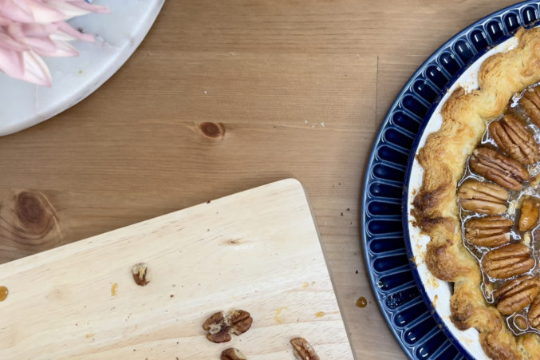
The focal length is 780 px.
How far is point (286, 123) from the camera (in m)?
0.492
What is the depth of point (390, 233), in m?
0.466
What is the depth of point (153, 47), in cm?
49.5
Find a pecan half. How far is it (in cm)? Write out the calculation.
Position in the image: (498, 168)
Edge pixels: (473, 156), (525, 181)
Span in the image = √((525 − 473)² + (181 − 156)²) = 58 px
Real span ≈ 3.3 cm
Distance = focal length × real span / span in the image = 780 × 3.3 / 58 = 44.4 cm
